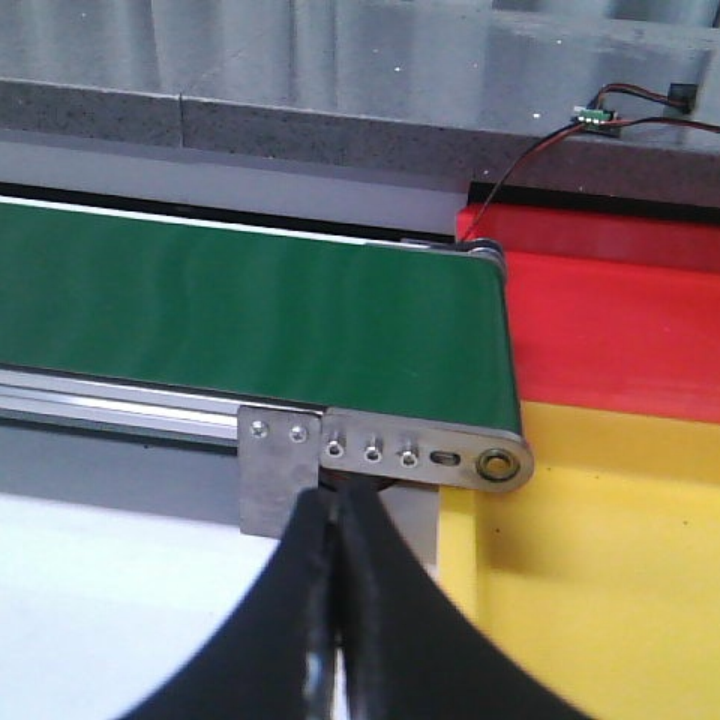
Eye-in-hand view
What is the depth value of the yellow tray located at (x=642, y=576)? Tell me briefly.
I'd say 31.1 centimetres.

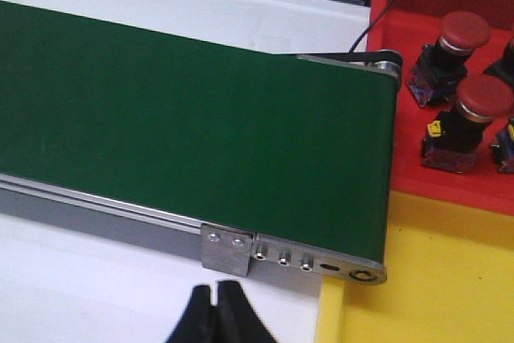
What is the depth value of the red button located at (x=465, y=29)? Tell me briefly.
I'd say 35.7 centimetres.

